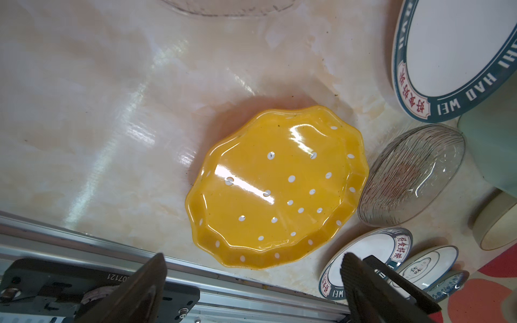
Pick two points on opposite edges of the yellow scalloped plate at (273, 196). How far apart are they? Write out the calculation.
True span ≈ 19.2 cm
Opposite edges: (197, 245), (358, 131)
Span in the image = √((358 - 197)² + (245 - 131)²) = 197 px
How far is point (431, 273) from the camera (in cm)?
43.5
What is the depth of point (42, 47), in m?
0.113
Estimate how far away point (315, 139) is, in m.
0.182
